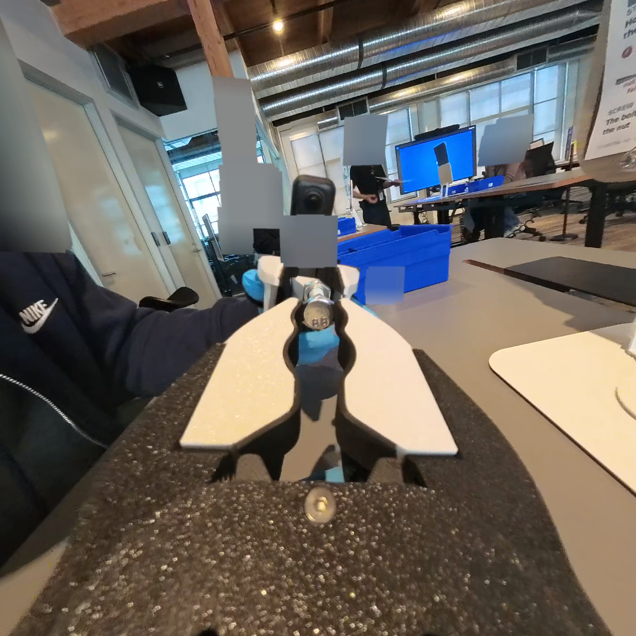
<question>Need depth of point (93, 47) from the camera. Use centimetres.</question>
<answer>~263.3 cm</answer>
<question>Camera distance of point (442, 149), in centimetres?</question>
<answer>~309.9 cm</answer>
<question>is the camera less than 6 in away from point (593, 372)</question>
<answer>No</answer>
